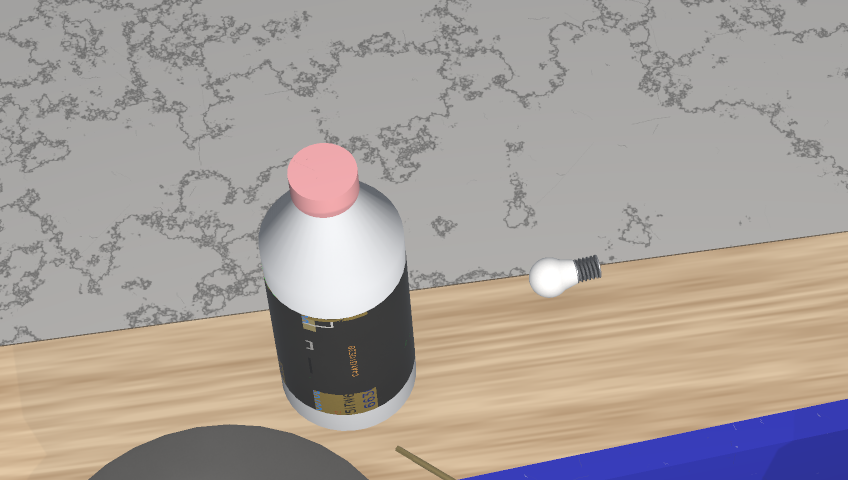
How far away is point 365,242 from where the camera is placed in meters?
1.169

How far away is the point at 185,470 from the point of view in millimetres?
1249

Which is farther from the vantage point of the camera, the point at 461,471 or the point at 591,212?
the point at 591,212

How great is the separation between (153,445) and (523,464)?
172mm

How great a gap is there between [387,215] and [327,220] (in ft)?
0.120

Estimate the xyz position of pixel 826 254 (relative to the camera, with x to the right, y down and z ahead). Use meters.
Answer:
(0.195, 0.007, 1.313)

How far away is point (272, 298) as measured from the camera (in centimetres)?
120.2

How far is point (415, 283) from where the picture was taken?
211.3 centimetres

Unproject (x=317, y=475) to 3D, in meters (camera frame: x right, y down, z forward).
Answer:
(-0.049, 0.108, 1.243)

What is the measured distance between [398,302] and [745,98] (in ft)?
3.400

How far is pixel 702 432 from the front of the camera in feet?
3.315

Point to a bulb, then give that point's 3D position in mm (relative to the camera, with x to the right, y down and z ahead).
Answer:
[562,274], at (66, 17, 1294)

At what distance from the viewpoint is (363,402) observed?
1.251m

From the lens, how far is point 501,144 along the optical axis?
7.161 feet

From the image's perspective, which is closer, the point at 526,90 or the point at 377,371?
the point at 377,371

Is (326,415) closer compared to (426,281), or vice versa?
(326,415)

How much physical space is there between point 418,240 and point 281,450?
89.2cm

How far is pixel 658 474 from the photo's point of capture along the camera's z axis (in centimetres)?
100.7
